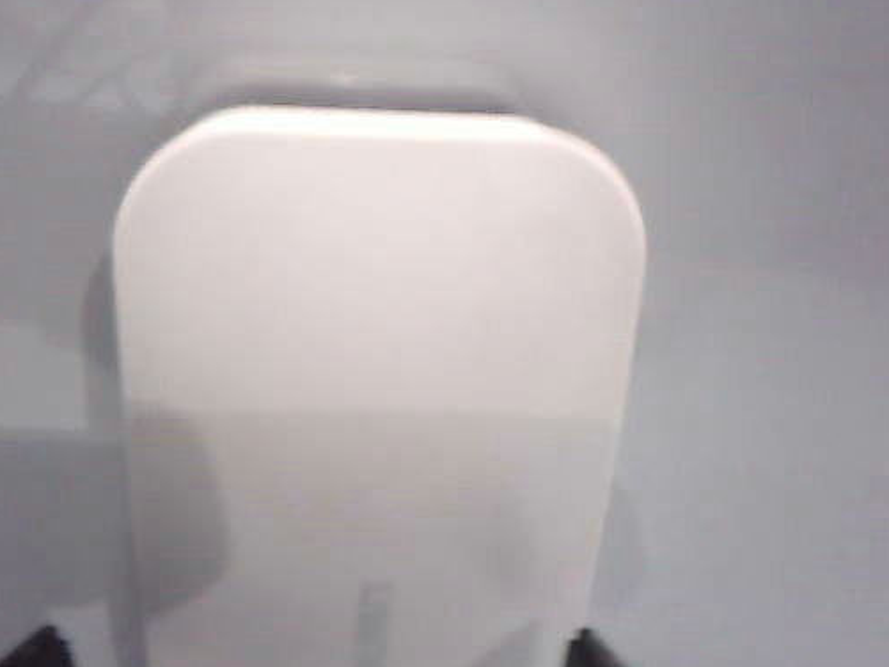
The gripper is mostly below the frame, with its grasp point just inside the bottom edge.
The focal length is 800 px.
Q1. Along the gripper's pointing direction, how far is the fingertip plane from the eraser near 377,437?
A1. 0.019 meters

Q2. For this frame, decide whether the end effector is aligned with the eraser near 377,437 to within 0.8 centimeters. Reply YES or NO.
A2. NO

